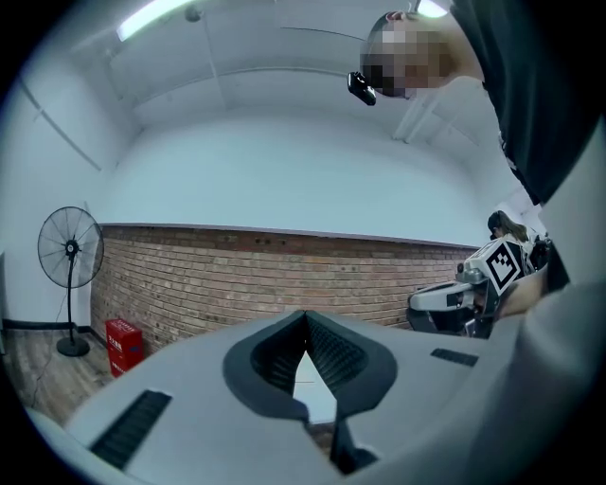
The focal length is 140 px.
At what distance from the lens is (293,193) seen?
1.005 meters

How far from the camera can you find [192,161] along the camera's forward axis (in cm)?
101.8

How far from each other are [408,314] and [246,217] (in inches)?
50.76

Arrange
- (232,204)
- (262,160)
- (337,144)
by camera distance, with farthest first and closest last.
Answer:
1. (337,144)
2. (262,160)
3. (232,204)

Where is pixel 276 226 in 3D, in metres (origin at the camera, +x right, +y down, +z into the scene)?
(-0.187, -0.103, 0.930)

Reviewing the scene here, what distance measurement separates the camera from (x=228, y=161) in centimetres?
103.9

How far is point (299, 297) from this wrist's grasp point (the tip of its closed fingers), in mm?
908

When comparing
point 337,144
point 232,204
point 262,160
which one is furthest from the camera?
point 337,144

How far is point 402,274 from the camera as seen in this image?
1.060 meters

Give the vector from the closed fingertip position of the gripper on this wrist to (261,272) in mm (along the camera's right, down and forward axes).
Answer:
(-309, 160, 868)

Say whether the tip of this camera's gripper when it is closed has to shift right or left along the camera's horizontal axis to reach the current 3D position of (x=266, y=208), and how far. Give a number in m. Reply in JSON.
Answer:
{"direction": "left", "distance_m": 0.269}

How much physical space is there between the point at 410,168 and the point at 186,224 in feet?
7.134

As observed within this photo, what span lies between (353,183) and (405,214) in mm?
525

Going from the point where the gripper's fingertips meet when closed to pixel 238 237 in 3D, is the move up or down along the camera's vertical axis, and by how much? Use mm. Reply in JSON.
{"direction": "up", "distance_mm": 93}

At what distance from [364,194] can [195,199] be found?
133.3cm

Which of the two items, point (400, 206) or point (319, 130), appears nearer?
point (400, 206)

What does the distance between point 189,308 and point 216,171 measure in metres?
1.101

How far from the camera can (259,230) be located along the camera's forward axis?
951mm

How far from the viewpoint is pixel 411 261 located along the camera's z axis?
1097 mm

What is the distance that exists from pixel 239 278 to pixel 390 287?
1171mm

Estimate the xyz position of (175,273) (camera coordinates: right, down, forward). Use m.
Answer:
(-1.028, 0.247, 0.901)

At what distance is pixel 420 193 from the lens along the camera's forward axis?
1.150 m

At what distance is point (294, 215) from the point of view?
962 millimetres

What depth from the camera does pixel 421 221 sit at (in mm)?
1061

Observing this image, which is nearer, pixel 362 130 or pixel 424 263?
pixel 424 263

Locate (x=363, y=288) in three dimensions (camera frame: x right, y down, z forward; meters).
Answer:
(0.446, 0.349, 1.006)

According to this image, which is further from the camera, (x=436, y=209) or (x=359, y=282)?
(x=436, y=209)
